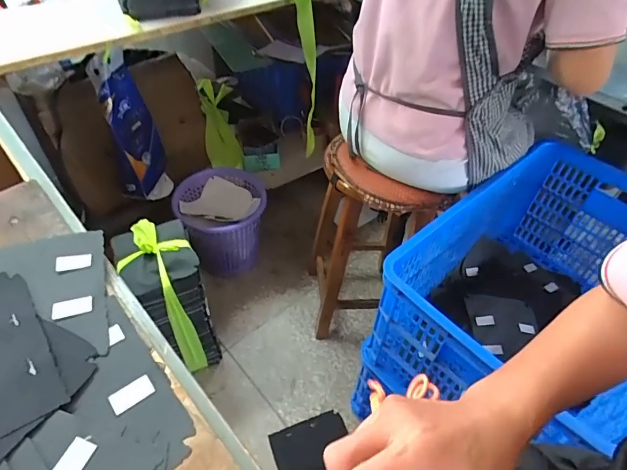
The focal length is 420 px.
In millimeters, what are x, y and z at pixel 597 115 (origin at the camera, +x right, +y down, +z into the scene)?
(769, -325, 1137)

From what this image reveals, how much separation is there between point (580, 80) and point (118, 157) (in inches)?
47.74

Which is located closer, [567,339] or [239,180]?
[567,339]

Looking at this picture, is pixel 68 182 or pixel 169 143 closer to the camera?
pixel 68 182

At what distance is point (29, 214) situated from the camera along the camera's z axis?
559mm

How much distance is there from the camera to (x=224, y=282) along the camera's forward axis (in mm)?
1478

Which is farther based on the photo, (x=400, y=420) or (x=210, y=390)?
(x=210, y=390)

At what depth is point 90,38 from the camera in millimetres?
1442

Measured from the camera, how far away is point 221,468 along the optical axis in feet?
1.154

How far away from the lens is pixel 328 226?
129.4cm

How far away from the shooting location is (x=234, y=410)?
3.864 feet

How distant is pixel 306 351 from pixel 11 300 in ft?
3.041

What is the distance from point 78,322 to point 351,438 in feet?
1.080

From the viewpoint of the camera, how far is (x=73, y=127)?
1.426 metres

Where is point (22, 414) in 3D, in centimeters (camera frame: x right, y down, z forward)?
(-25.2, 15.5, 36.3)

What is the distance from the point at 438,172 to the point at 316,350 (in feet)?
2.318

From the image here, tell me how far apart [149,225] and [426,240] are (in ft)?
2.116

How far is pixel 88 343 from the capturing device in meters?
0.417

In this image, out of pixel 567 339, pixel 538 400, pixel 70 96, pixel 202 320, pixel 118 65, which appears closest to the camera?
pixel 538 400

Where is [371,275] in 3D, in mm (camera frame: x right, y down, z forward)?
(204, 141, 1465)

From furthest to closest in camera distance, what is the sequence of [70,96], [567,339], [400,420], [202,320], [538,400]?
1. [70,96]
2. [202,320]
3. [567,339]
4. [538,400]
5. [400,420]

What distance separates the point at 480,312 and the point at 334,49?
1.002 m

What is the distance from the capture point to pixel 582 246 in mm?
1030
